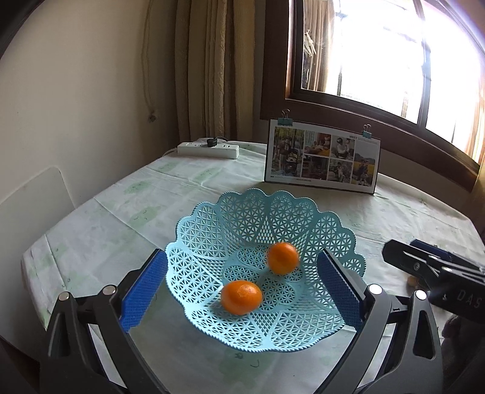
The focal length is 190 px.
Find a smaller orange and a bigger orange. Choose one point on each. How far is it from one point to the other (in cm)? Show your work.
Smaller orange: pixel (241, 297), depth ≈ 15.6 cm
Bigger orange: pixel (282, 258), depth ≈ 20.0 cm
Gap in the image plane ≈ 5.3 cm
Depth gap = 20.0 − 15.6 = 4.4 cm
Straight-line distance = √(gap in the image plane² + depth gap²) = √(5.3² + 4.4²) = 6.9 cm
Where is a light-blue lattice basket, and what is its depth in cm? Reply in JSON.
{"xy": [263, 218], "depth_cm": 27.1}
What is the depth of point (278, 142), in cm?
38.7
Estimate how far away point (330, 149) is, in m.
0.377
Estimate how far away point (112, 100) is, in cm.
51.6
